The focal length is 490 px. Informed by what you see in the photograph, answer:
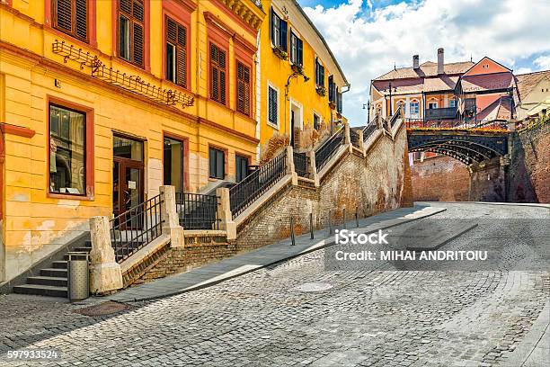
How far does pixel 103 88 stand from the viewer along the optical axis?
43.4 ft

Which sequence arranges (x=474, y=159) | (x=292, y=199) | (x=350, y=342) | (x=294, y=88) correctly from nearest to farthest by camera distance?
(x=350, y=342), (x=292, y=199), (x=294, y=88), (x=474, y=159)

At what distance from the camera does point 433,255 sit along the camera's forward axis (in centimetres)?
1316

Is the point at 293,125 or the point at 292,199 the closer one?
the point at 292,199

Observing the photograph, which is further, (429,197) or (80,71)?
(429,197)

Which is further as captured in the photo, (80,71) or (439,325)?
(80,71)

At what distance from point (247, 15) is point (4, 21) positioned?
39.6 feet

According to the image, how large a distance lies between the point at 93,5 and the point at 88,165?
4319 millimetres

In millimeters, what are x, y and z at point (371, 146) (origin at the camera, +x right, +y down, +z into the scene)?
(5340, -2061, 26828)

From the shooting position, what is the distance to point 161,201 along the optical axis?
12008 millimetres

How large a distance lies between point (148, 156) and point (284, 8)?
14039mm

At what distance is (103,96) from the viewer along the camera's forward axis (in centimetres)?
1330

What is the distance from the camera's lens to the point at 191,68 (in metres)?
17.3

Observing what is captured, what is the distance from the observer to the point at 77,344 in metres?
6.61

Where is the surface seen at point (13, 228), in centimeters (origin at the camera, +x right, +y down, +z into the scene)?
(-563, 98, 1046)

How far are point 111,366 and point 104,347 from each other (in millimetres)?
811

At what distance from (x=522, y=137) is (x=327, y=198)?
29.6 metres

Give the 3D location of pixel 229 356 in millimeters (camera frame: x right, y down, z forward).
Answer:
(-549, 2094, 5875)

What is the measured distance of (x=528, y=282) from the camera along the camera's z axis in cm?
933

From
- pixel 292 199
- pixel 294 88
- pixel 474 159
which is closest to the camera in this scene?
pixel 292 199

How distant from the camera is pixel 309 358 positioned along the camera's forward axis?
223 inches

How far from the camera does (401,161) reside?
3378 centimetres

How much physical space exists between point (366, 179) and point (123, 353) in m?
20.6
